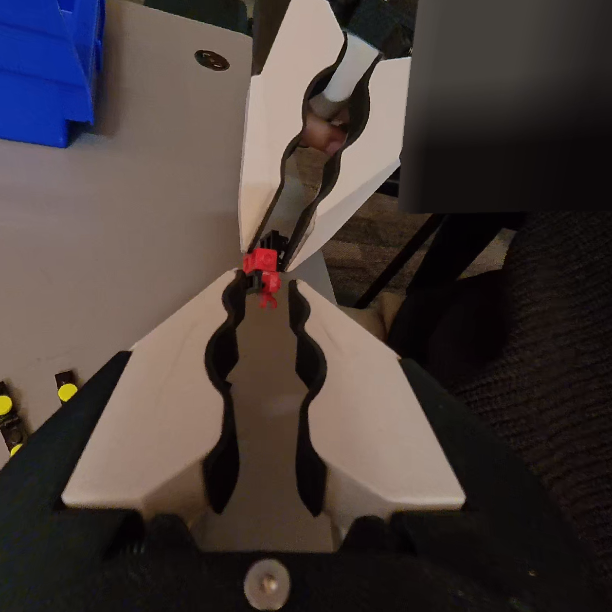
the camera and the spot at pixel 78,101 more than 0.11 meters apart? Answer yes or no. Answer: yes
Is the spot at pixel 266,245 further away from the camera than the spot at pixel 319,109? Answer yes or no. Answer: no
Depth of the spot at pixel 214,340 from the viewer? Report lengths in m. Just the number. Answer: 0.098
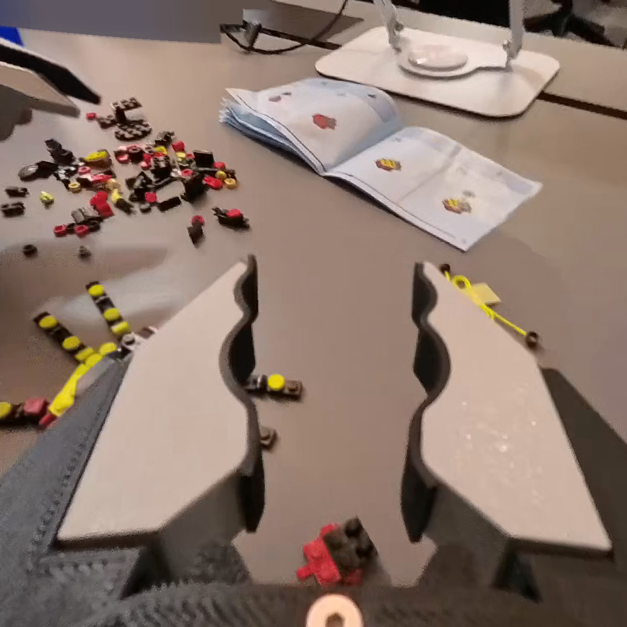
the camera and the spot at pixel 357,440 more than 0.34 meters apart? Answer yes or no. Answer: no
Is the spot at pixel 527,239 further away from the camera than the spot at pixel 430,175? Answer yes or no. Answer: no
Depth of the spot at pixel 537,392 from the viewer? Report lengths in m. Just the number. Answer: 0.084
